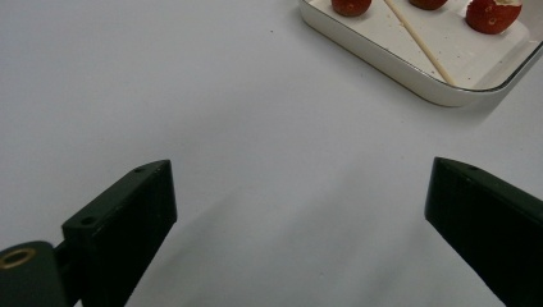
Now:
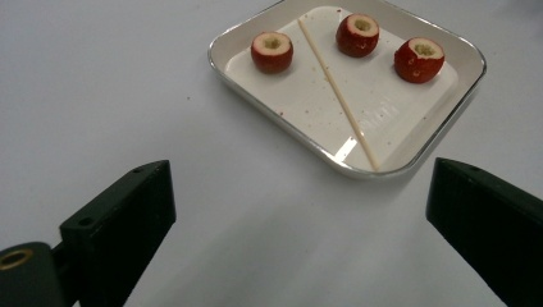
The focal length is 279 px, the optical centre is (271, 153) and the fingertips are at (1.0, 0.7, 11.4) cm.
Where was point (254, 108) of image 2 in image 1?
[335, 43]
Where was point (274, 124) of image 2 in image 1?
[357, 57]
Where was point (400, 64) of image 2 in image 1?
[474, 14]
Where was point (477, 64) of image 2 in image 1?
out of view
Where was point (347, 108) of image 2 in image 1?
[425, 47]
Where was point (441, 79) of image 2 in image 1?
[512, 33]
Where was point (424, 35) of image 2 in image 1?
out of view
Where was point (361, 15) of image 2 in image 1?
out of view
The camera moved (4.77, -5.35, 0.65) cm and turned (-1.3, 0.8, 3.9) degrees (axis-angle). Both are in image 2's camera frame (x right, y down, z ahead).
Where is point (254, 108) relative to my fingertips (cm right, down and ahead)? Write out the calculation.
Match in image 1: (335, 43)
Lens distortion: small
With the camera's turn undone = (335, 43) rotated by (1.3, -0.8, -3.9) degrees = (324, 32)
Disparity in y = 32 − 108 = -76 px
Pixels from centre = 32 − 153 = -121 px
Depth = (focal length × move down − pixels from centre × move ahead) / disparity = (279 × (-5.35) − (-121) × 0.65) / (-76) = (-1492.65 − (-78.65)) / (-76) = -1414 / (-76) = 18.6 cm
Right of the camera = (x − centre x) × depth / focal length = (254 − 271) × 18.6 / 279 = -1.1 cm
Down from the camera = (y − centre y) × depth / focal length = (108 − 153) × 18.6 / 279 = -3.0 cm
From the fingertips = (right, down, depth) − fingertips = (-1.1, -3.0, 18.6) − (1.0, 0.7, 11.4) = (-2.1, -3.7, 7.2) cm
Between the fingers? no
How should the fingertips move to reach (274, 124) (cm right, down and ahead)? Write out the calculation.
Match in image 1: (357, 57)
Lens distortion: small
With the camera's turn undone = (357, 57) rotated by (1.3, -0.8, -3.9) degrees = (346, 45)
Disparity in y = 45 − 124 = -79 px
Pixels from centre = 45 − 153 = -108 px
Depth = (focal length × move down − pixels from centre × move ahead) / disparity = (279 × (-5.35) − (-108) × 0.65) / (-79) = (-1492.65 − (-70.2)) / (-79) = -1422.45 / (-79) = 18.0 cm
Right of the camera = (x − centre x) × depth / focal length = (274 − 271) × 18.0 / 279 = 0.2 cm
Down from the camera = (y − centre y) × depth / focal length = (124 − 153) × 18.0 / 279 = -1.9 cm
From the fingertips = (right, down, depth) − fingertips = (0.2, -1.9, 18.0) − (1.0, 0.7, 11.4) = (-0.8, -2.6, 6.6) cm
Between the fingers? no
